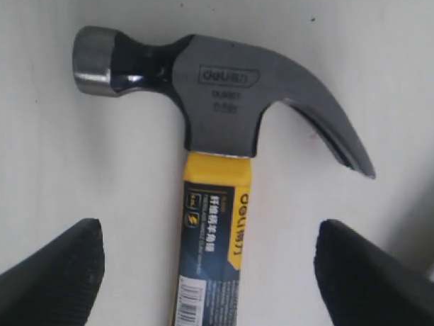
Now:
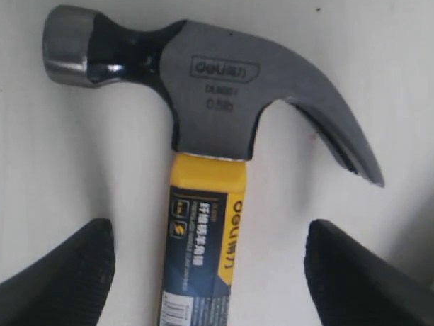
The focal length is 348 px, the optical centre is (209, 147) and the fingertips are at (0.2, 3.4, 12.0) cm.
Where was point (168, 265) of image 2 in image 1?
[184, 251]
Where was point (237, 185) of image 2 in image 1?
[243, 179]
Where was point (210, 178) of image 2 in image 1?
[219, 173]
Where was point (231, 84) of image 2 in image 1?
[235, 89]
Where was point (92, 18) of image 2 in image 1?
[113, 37]
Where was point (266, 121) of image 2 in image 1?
[268, 121]
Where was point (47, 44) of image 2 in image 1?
[76, 60]
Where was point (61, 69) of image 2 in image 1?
[89, 82]
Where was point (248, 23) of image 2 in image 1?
[250, 33]
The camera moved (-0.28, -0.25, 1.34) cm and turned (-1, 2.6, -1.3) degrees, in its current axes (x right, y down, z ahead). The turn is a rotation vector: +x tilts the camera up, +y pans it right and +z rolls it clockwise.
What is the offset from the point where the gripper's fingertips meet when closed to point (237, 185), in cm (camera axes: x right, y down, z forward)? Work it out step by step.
Same point in image 1: (243, 179)
Lens distortion: small, but the shift is too small to rely on once the turn is undone
Depth by eye ≈ 11.2 cm
Right of the camera = (x − centre x) × depth ÷ focal length = (237 − 209) × 11.2 ÷ 348 = 0.9 cm
Down from the camera = (y − centre y) × depth ÷ focal length = (185 − 147) × 11.2 ÷ 348 = 1.2 cm
From the fingertips = (right, down, depth) − fingertips = (0.9, 1.2, 11.2) − (0.2, 3.4, 12.0) = (0.7, -2.2, -0.8) cm
Between the fingers? no
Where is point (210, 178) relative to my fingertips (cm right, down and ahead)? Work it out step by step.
Same point in image 1: (219, 173)
Lens distortion: small
Without the rotation = (219, 173) rotated by (1, -2.6, 1.3) degrees = (203, 167)
Disparity in y = 167 − 178 = -11 px
Pixels from centre = 167 − 147 = 20 px
Depth = (focal length × move down − pixels from centre × move ahead) ÷ disparity = (348 × (-0.25) − 20 × 1.34) ÷ (-11) = (-87 − 26.8) ÷ (-11) = -113.8 ÷ (-11) = 10.3 cm
Right of the camera = (x − centre x) × depth ÷ focal length = (210 − 209) × 10.3 ÷ 348 = 0.0 cm
Down from the camera = (y − centre y) × depth ÷ focal length = (178 − 147) × 10.3 ÷ 348 = 0.9 cm
From the fingertips = (right, down, depth) − fingertips = (0.0, 0.9, 10.3) − (0.2, 3.4, 12.0) = (-0.2, -2.5, -1.7) cm
Between the fingers? no
